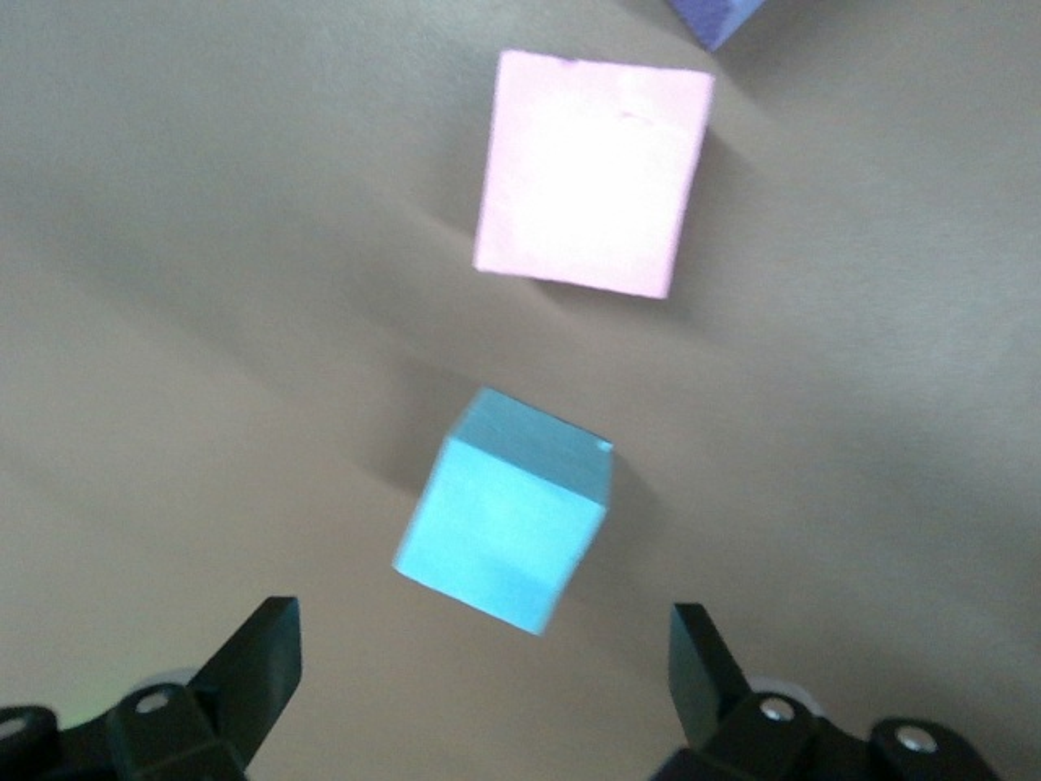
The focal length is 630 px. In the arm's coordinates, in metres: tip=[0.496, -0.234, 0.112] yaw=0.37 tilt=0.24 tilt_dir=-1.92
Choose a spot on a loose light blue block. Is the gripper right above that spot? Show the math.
Loose light blue block: at (506, 529)
Spot straight below the gripper: (522, 530)
Error right in the picture ≈ -0.005 m
Error up in the picture ≈ 0.000 m
Picture right, in the arm's axes = (cos(yaw), sin(yaw)) = (cos(0.37), sin(0.37)) = (0.932, 0.362)
Picture up, in the arm's axes = (-sin(yaw), cos(yaw)) = (-0.362, 0.932)
Move = error right · picture right + error up · picture up = -0.005 · (0.932, 0.362) + 0.000 · (-0.362, 0.932) = (-0.005, -0.002) m
Goal = tip + move = (0.496, -0.234) + (-0.005, -0.002) = (0.491, -0.236) m
Length of the move = √((-0.005)² + (-0.002)²) = 0.005 m
Lined up (within 0.02 m)? 0.005 < 0.02, so yes
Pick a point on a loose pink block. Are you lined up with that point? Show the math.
Loose pink block: at (596, 170)
Spot straight below the gripper: (522, 530)
Error right in the picture ≈ 0.026 m
Error up in the picture ≈ 0.119 m
Picture right, in the arm's axes = (cos(yaw), sin(yaw)) = (cos(0.37), sin(0.37)) = (0.932, 0.362)
Picture up, in the arm's axes = (-sin(yaw), cos(yaw)) = (-0.362, 0.932)
Move = error right · picture right + error up · picture up = 0.026 · (0.932, 0.362) + 0.119 · (-0.362, 0.932) = (-0.019, 0.120) m
Goal = tip + move = (0.496, -0.234) + (-0.019, 0.120) = (0.477, -0.114) m
Length of the move = √((-0.019)² + 0.120²) = 0.121 m
Lined up (within 0.02 m)? 0.121 ≥ 0.02, so no
